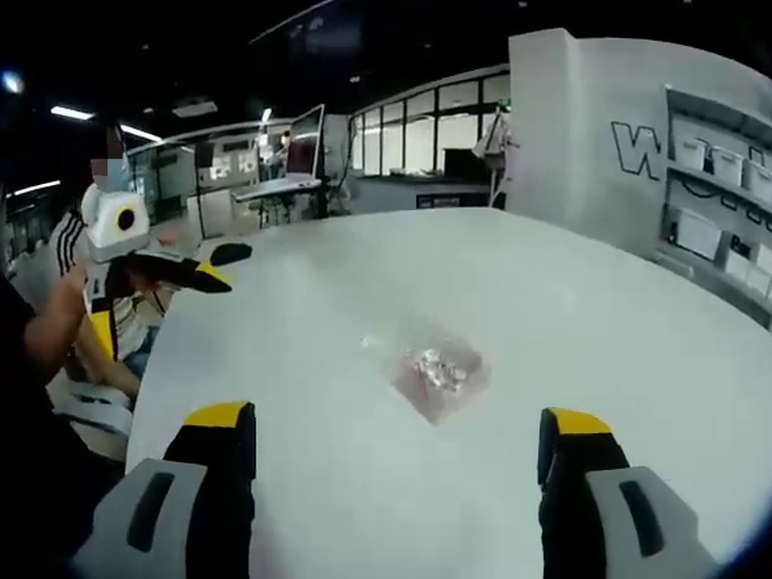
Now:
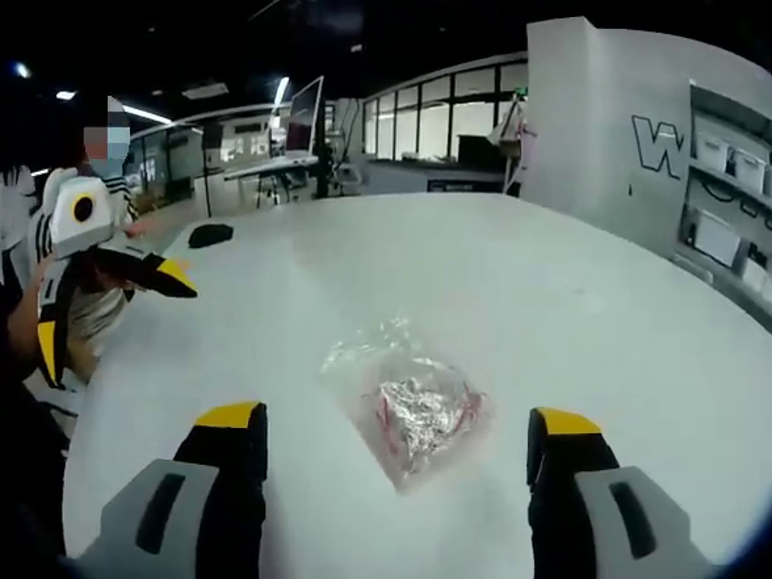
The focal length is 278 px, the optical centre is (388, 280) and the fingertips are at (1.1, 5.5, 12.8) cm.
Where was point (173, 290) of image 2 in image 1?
[214, 288]
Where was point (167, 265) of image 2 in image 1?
[203, 267]
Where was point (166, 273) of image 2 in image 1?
[205, 273]
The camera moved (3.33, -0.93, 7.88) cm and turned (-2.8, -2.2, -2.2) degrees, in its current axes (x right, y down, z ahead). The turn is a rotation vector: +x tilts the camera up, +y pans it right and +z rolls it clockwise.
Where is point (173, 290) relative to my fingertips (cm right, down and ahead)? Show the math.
In image 1: (214, 288)
Lens distortion: too large to triangulate
Depth ≈ 19.5 cm
Right of the camera ≈ -19.3 cm
Down from the camera ≈ 0.9 cm
From the fingertips = (right, down, depth) - fingertips = (-19.3, 0.9, 19.5) - (1.1, 5.5, 12.8) = (-20.4, -4.6, 6.7) cm
Between the fingers? no
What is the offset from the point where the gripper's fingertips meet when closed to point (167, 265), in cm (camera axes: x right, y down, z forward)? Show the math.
In image 1: (203, 267)
Lens distortion: too large to triangulate
Depth ≈ 19.7 cm
Right of the camera ≈ -20.5 cm
Down from the camera ≈ -1.4 cm
From the fingertips = (right, down, depth) - fingertips = (-20.5, -1.4, 19.7) - (1.1, 5.5, 12.8) = (-21.6, -6.9, 6.9) cm
Between the fingers? no
